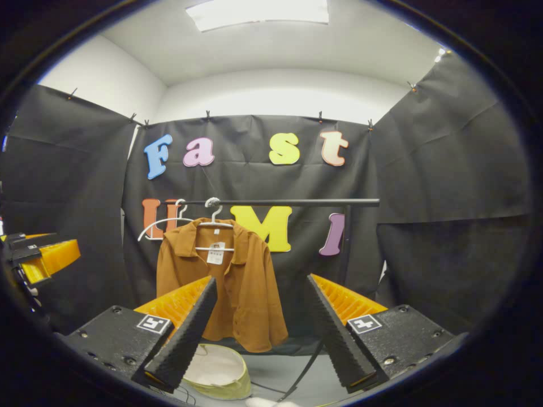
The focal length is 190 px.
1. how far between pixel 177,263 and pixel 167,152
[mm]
963
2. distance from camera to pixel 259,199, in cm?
108.0
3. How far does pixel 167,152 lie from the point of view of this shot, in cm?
111.2
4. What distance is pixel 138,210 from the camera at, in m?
1.026
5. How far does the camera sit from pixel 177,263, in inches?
21.7
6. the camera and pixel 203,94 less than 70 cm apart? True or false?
false
